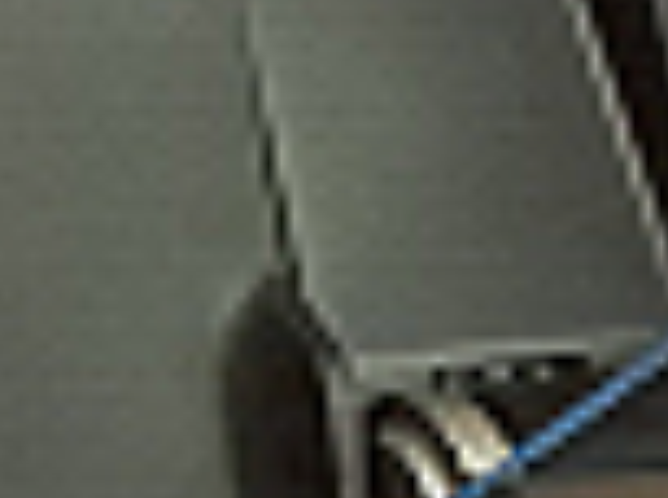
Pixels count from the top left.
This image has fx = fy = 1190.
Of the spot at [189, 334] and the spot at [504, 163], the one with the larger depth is the spot at [504, 163].
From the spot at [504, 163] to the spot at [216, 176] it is 145 millimetres.
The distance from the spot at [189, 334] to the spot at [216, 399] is 25 millimetres.
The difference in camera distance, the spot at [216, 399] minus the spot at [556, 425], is 63 millimetres.
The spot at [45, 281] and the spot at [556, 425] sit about 181 millimetres from each other.
